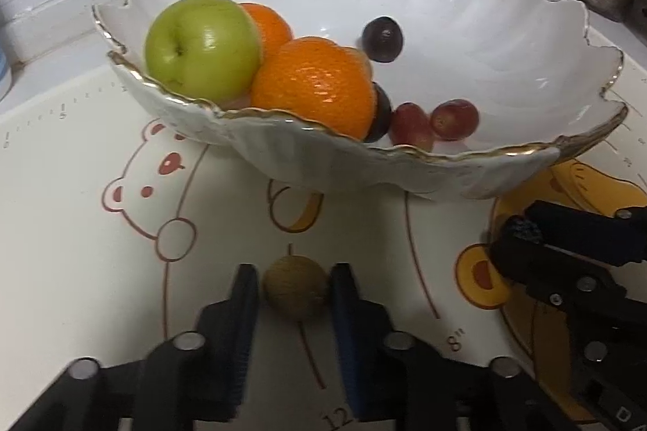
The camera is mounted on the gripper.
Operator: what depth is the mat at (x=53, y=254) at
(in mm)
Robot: 136 mm
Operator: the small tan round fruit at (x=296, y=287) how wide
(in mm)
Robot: 23 mm
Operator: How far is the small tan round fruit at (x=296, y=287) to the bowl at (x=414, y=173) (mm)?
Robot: 51 mm
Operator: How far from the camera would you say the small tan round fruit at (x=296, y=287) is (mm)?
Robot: 111 mm
